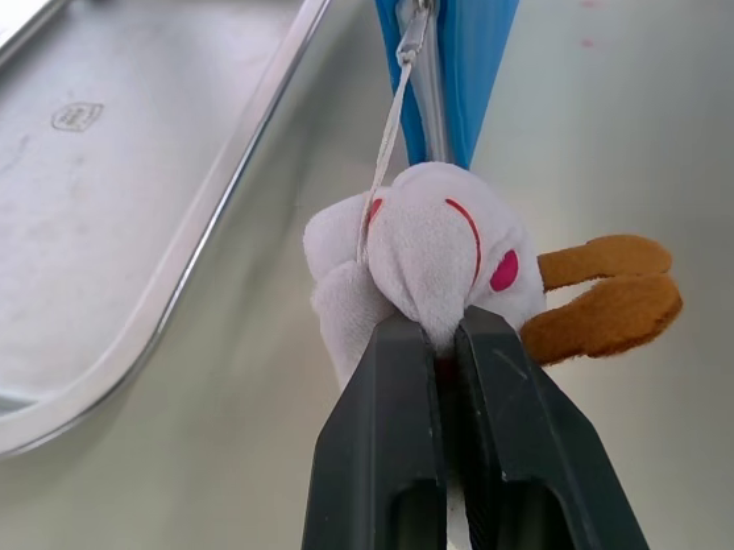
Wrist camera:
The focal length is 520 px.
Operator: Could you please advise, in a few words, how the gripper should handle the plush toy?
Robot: Grip it gently; it's soft.
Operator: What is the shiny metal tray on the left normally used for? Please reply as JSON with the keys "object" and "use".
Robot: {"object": "metal tray", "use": "holding or carrying items"}
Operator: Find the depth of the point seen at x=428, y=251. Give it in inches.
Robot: Around 3.5 inches.
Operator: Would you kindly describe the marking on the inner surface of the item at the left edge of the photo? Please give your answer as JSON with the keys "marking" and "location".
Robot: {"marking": "small stamped or embossed emblem", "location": "on the flat silver surface"}
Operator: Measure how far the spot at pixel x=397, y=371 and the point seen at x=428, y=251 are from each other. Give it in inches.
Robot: About 1.0 inches.
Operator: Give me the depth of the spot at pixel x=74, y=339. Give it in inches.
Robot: It's 7.3 inches away.
